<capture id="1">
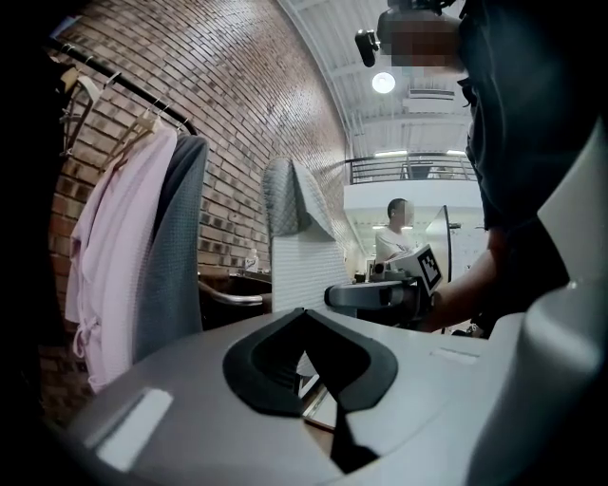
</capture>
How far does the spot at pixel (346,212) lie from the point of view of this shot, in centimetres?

328

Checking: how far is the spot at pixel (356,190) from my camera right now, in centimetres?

303

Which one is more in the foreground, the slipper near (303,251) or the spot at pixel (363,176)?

slipper near (303,251)

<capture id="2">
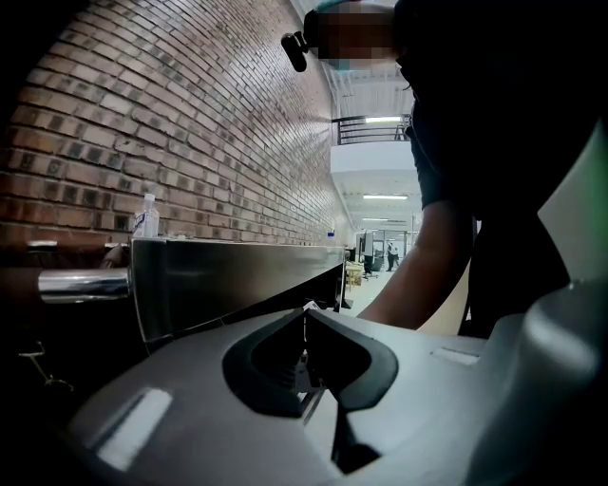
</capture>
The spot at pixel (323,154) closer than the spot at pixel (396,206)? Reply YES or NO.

YES

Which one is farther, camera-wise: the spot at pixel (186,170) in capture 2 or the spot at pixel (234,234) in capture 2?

spot at pixel (234,234) in capture 2

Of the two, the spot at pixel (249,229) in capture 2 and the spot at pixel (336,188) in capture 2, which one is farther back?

spot at pixel (336,188) in capture 2

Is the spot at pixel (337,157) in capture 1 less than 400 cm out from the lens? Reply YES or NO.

YES

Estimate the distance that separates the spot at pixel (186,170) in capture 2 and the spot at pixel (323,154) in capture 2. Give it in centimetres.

215

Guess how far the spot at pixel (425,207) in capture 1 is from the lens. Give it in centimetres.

238

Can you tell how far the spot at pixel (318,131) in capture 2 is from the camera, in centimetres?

186

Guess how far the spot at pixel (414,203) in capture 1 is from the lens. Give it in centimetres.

244

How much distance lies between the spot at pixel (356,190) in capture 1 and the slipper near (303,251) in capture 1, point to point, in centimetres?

334

